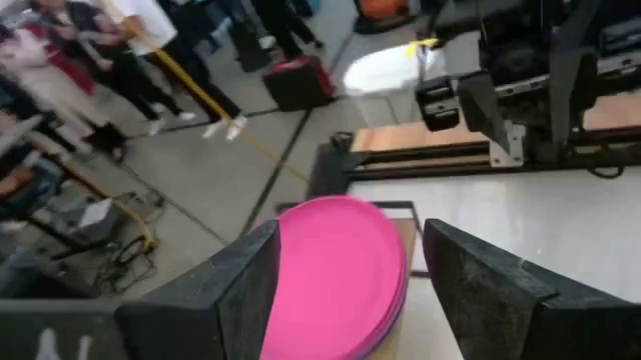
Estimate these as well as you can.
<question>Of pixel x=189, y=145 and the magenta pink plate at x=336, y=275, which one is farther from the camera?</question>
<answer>pixel x=189, y=145</answer>
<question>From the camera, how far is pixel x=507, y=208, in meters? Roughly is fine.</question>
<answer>Its depth is about 0.51 m.</answer>
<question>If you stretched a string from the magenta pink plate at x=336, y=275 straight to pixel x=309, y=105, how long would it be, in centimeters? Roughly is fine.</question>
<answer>Just about 236 cm.</answer>
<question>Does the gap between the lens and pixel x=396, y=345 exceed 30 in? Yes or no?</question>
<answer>no</answer>
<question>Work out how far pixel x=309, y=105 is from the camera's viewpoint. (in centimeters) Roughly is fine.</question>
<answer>The camera is 258 cm from pixel x=309, y=105.</answer>
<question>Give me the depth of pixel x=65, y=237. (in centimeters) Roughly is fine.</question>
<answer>Its depth is about 241 cm.</answer>
